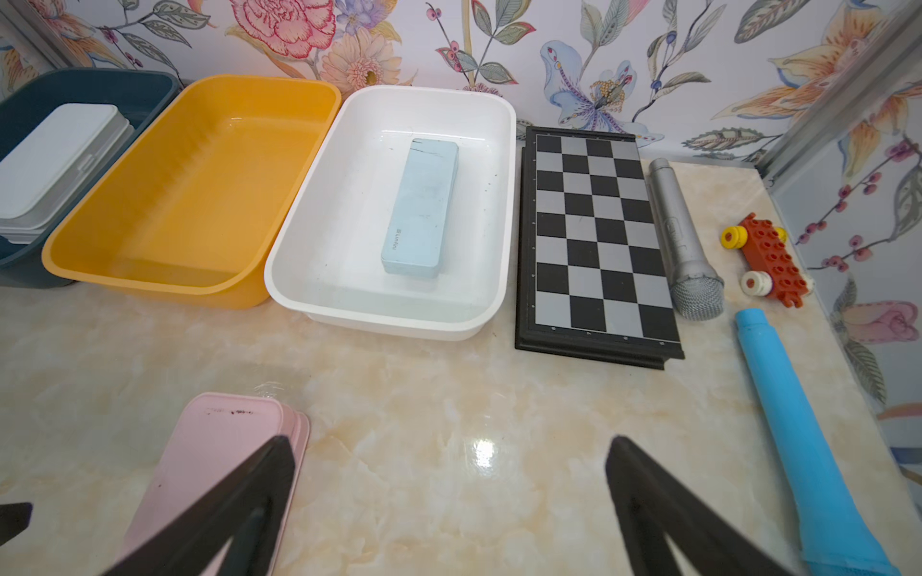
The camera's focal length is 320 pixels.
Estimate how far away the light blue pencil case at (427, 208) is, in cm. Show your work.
Physical size: about 6.5 cm
Edge pixels: (395, 202), (447, 212)
Apparent size = sqrt((447 - 395)^2 + (212 - 202)^2) = 53 px
Depth = focal length * physical size / apparent size = 320 * 6.5 / 53 = 39.2 cm
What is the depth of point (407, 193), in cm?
40.0
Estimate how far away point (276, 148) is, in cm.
53.1
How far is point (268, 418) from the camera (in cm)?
27.6
